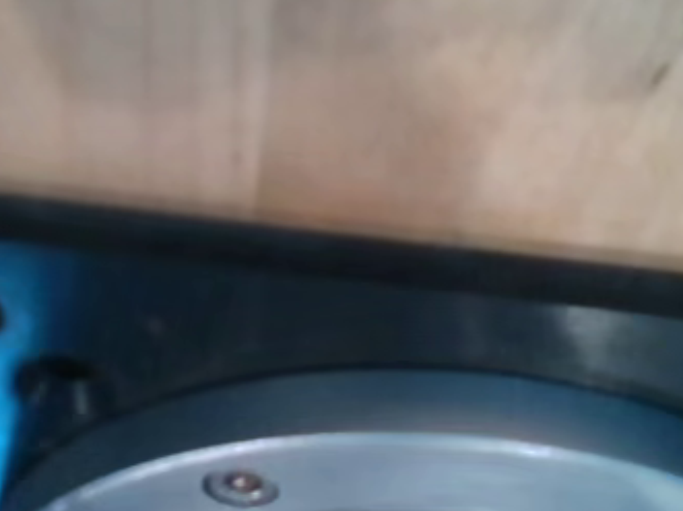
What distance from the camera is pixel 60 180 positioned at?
0.416 feet

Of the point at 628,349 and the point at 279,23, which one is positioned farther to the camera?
the point at 628,349

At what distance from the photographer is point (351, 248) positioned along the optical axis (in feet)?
0.430

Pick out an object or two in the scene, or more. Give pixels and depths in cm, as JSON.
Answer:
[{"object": "black base plate", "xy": [403, 312], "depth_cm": 13.2}]

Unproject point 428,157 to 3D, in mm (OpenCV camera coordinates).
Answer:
(8, -10, 123)

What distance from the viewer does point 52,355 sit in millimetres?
139

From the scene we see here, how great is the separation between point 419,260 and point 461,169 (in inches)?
0.47

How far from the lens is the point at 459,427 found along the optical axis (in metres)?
0.131

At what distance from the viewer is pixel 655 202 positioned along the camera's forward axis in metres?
0.127

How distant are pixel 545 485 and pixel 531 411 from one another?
11 mm

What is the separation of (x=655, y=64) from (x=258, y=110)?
0.118 ft

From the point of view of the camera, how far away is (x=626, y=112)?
0.119 m

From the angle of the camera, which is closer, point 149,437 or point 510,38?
point 510,38

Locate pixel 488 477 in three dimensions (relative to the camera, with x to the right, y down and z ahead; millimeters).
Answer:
(16, 24, 137)

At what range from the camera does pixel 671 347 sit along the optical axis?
136 mm

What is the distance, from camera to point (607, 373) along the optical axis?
5.43 inches
